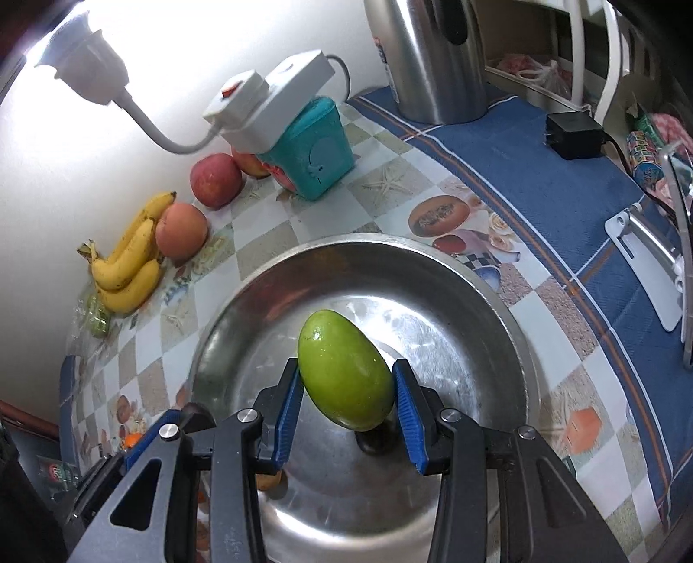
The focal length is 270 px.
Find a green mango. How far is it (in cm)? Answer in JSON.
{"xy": [347, 378], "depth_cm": 9.8}
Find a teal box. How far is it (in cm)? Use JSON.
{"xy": [311, 155], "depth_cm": 21.7}
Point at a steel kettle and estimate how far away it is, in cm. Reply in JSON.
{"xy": [453, 90], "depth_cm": 21.7}
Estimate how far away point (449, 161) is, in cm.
22.4
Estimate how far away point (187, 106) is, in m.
0.262
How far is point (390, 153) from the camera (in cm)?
25.5
